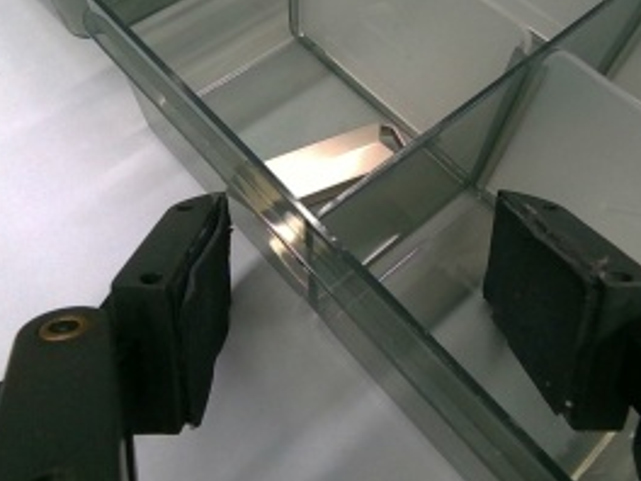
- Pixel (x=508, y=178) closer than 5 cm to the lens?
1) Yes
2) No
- 2
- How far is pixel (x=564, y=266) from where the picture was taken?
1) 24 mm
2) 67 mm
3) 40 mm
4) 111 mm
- 2
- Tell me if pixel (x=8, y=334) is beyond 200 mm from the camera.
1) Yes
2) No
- 2
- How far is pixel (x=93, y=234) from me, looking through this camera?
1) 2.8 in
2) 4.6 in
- 2
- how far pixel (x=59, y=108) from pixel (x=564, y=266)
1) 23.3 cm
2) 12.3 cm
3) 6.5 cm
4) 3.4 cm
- 2
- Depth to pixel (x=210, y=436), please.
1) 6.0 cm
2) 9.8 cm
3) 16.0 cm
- 2
